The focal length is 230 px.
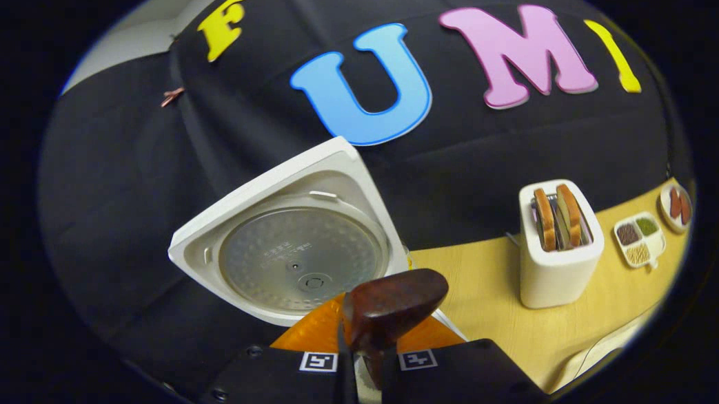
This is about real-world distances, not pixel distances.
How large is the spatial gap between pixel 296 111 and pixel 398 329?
0.572 m

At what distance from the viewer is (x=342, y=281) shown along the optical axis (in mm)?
230

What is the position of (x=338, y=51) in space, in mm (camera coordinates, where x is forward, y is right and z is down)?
(394, -50, -392)

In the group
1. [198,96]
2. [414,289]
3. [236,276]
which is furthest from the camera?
[198,96]

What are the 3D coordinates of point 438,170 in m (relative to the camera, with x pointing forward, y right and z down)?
(0.476, 0.180, -0.081)

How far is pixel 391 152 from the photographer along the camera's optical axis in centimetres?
48.7

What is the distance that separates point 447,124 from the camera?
418 millimetres

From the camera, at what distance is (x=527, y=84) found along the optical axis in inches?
11.81

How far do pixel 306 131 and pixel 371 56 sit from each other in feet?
0.886

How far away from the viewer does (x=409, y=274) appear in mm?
73

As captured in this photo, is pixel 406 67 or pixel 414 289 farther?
pixel 406 67

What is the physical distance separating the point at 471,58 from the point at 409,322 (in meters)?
0.512

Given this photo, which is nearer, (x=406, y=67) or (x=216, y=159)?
(x=406, y=67)

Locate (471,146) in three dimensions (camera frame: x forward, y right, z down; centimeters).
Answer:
(42.4, 24.5, -13.7)

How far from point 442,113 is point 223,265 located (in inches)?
19.10

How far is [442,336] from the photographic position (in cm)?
8.1

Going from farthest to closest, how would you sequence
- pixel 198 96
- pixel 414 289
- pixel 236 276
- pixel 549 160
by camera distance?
pixel 198 96 > pixel 549 160 > pixel 236 276 > pixel 414 289

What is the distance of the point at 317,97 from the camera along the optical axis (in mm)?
466

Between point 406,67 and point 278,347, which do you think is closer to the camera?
point 278,347

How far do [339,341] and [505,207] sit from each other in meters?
0.539

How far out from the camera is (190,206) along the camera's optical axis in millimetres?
612

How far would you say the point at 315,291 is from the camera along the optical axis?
0.234 metres

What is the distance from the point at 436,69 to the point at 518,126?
0.749 feet
